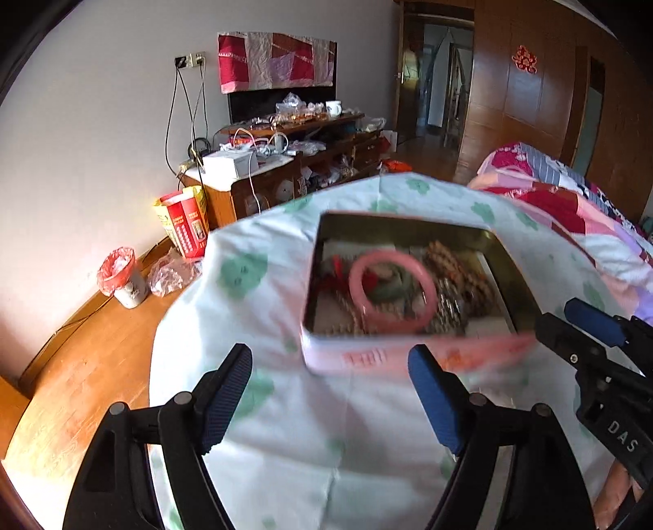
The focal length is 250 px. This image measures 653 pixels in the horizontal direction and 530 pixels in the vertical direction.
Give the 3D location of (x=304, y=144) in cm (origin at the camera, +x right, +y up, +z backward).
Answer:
(-13.4, 74.1, -121.5)

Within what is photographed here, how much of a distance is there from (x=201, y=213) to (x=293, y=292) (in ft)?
3.493

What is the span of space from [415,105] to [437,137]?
115.8 cm

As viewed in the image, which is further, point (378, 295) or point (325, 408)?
point (378, 295)

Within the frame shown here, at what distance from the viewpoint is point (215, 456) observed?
4.56 inches

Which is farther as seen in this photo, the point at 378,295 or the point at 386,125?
the point at 386,125

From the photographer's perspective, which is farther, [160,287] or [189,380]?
[160,287]

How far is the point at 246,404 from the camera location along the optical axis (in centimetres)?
14.5

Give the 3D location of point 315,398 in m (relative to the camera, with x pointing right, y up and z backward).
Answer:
(-0.009, -0.079, -0.156)

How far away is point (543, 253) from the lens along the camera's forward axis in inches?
11.06

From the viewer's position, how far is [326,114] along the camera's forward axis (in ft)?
3.867

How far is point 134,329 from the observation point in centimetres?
86.2

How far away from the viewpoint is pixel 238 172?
2.893 feet

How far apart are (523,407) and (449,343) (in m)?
0.107

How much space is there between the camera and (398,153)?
8.403 ft

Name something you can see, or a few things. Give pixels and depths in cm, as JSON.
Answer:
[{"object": "tin", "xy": [506, 261], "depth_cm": 21.5}, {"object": "cloth", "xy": [260, 302], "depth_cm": 20.7}]

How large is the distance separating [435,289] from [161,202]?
128.6 centimetres

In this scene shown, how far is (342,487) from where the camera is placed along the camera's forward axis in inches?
4.28
